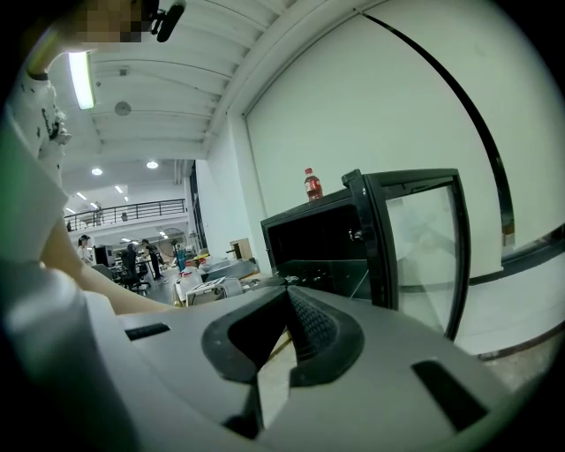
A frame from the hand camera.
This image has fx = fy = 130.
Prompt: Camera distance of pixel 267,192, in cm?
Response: 134 cm

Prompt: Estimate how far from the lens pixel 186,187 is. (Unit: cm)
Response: 501 cm

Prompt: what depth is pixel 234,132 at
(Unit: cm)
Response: 135 cm

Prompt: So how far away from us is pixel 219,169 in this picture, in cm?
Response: 173 cm

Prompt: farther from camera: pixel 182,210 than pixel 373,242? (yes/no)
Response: yes

